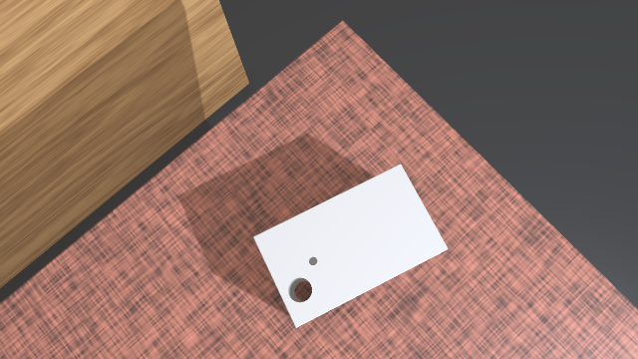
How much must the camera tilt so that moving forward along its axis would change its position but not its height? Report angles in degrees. 77
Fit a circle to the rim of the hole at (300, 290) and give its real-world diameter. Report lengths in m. 0.018
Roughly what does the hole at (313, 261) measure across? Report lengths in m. 0.007
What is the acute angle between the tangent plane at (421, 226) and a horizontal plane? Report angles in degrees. 0
